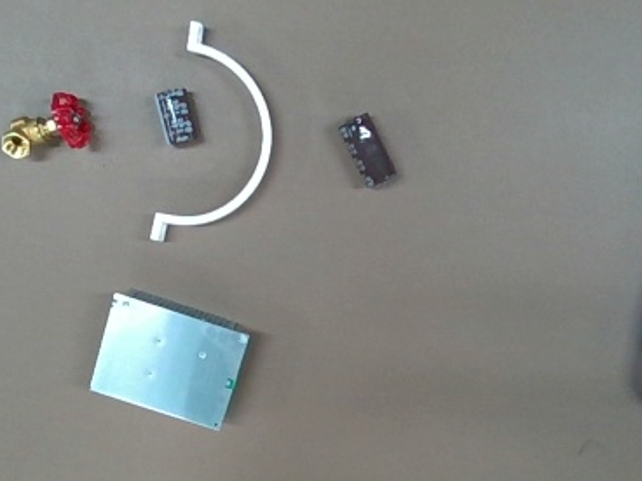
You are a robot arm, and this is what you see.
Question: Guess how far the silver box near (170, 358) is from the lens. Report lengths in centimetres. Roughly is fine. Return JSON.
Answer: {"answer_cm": 63}

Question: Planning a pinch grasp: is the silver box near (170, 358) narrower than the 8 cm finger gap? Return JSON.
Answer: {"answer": false}

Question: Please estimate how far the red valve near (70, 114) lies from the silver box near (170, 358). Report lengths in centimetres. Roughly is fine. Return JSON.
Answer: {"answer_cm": 24}

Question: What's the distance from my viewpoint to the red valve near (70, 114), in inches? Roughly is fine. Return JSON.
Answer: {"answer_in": 23}

